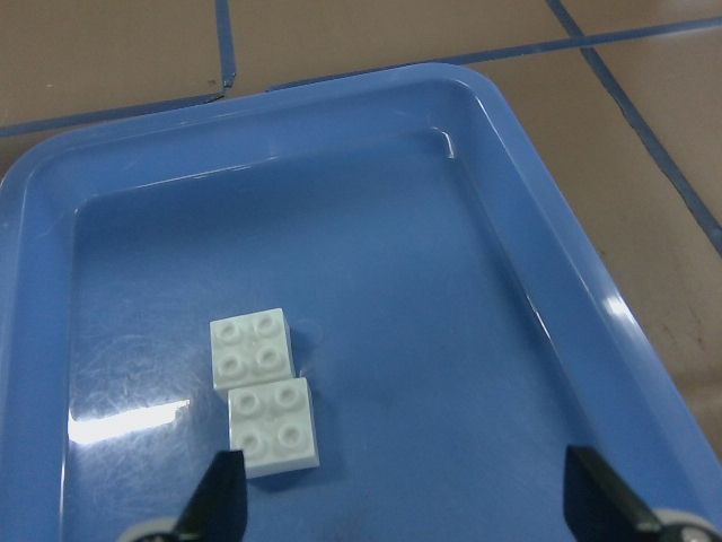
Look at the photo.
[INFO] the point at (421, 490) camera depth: 8.2 inches
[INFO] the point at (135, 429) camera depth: 8.9 inches
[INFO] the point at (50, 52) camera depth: 14.6 inches
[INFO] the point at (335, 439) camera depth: 8.7 inches
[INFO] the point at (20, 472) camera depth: 8.0 inches
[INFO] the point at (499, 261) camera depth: 10.4 inches
